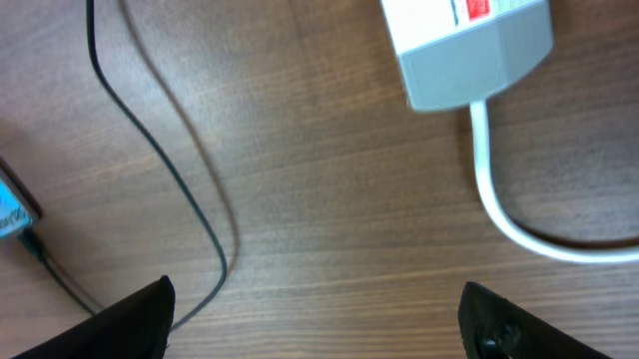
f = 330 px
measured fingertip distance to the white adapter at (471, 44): 5.0 in
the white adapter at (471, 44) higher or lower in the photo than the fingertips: higher
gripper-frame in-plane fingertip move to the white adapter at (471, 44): right: 2.7 in, up: 2.6 in
